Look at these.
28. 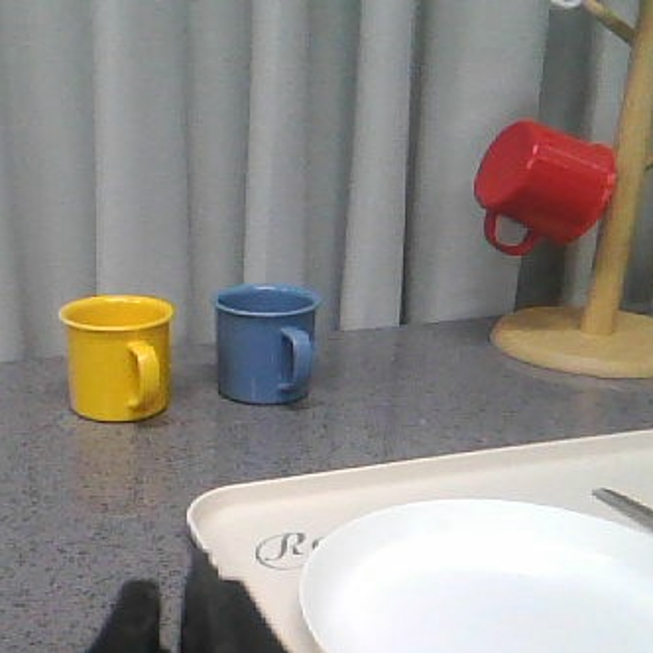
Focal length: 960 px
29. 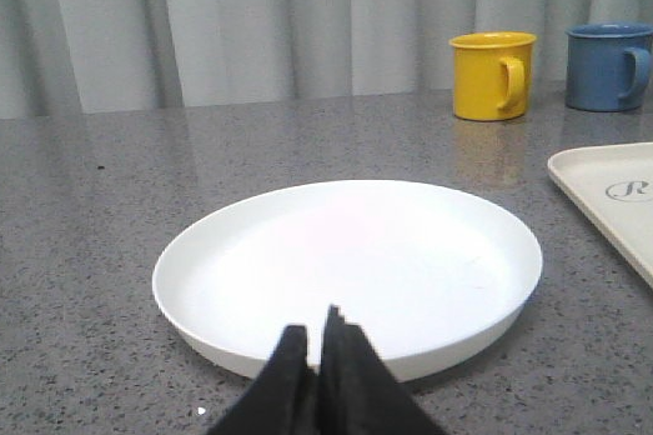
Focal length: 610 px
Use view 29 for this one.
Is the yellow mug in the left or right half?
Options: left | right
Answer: right
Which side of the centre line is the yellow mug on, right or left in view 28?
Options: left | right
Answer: left
